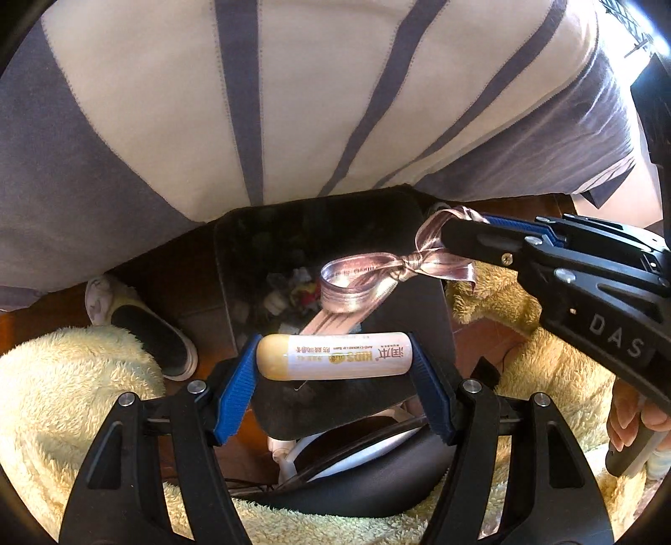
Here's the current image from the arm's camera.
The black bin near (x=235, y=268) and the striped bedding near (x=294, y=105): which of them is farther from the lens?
The black bin.

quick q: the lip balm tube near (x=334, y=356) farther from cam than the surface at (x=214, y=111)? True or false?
True.

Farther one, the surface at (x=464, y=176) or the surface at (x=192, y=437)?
The surface at (x=464, y=176).

